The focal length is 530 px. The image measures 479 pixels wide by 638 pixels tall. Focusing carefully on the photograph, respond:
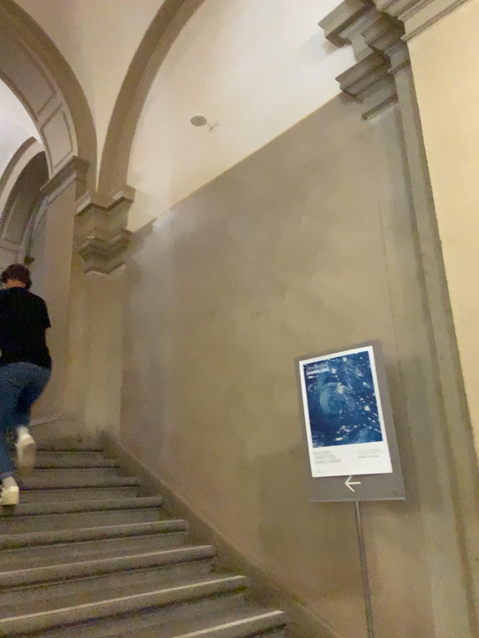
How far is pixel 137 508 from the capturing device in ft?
12.5

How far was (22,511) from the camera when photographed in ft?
11.4

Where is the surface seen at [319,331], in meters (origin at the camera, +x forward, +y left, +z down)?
(3.27, -0.48, 0.09)

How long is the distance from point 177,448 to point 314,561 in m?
1.51

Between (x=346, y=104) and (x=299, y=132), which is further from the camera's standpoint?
(x=299, y=132)

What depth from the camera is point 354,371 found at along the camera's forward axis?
8.51 ft

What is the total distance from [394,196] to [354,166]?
425 mm

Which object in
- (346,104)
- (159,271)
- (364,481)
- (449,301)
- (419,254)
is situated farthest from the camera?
(159,271)

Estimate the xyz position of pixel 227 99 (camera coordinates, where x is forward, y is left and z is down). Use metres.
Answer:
(4.46, 0.11, -1.83)

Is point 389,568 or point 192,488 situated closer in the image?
point 389,568

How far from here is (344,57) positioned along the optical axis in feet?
11.5

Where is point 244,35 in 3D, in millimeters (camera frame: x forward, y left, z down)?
(4484, -34, -2385)

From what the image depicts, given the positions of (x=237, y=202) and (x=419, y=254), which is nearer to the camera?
(x=419, y=254)

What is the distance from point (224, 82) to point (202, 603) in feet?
13.0

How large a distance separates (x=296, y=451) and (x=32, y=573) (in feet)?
5.31

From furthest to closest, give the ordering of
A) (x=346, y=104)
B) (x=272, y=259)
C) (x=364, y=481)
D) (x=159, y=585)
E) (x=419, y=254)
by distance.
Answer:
(x=272, y=259), (x=346, y=104), (x=159, y=585), (x=419, y=254), (x=364, y=481)

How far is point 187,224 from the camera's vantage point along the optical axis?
15.1 ft

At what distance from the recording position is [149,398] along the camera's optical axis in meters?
4.52

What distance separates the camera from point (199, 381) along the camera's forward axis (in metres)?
4.07

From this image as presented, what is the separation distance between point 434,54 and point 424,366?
59.5 inches

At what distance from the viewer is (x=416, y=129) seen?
102 inches

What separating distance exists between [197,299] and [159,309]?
0.54m

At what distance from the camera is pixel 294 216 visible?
360 centimetres
